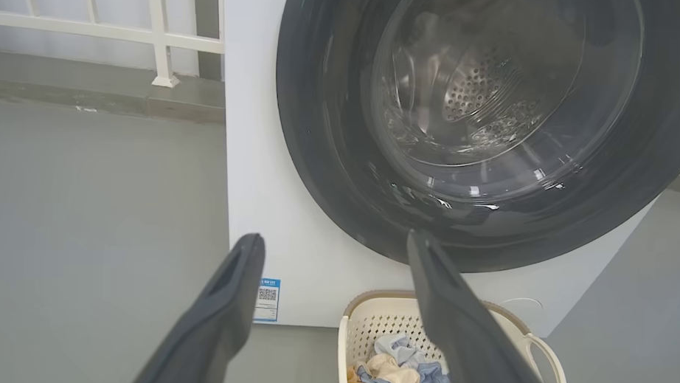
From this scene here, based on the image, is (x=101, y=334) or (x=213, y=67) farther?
(x=213, y=67)

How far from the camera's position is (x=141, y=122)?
1.06 m

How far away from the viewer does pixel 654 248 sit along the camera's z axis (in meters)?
1.01

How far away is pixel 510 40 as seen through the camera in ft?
1.29

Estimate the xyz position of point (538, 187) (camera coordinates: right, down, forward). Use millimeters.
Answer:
(252, -4, 458)

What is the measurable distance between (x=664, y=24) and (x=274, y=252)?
50.3cm

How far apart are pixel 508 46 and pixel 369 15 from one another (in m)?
0.17

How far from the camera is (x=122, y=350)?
1.786 feet

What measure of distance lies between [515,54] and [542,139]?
0.394 ft

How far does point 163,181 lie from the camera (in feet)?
2.90

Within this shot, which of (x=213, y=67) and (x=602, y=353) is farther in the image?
(x=213, y=67)

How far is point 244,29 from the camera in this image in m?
0.34

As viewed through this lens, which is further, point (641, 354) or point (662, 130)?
point (641, 354)

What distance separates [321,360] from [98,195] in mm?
609

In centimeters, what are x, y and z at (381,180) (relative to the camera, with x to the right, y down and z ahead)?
(4.9, -1.2, 43.1)

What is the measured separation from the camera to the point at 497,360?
0.07 meters

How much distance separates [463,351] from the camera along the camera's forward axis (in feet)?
0.24

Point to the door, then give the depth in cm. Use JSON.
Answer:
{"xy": [317, 140], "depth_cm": 38.2}
